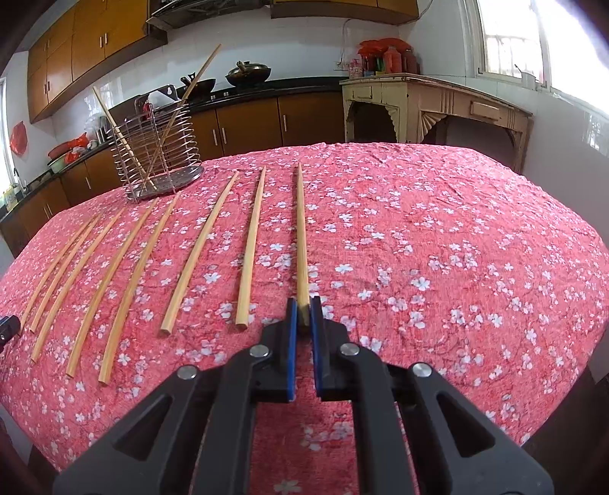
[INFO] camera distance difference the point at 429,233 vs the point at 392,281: 0.037m
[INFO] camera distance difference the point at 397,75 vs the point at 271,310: 0.412m
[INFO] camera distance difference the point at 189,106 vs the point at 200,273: 1.094m
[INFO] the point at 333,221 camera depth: 0.200m
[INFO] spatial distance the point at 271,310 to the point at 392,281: 0.077m
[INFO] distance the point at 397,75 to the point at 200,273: 0.775m
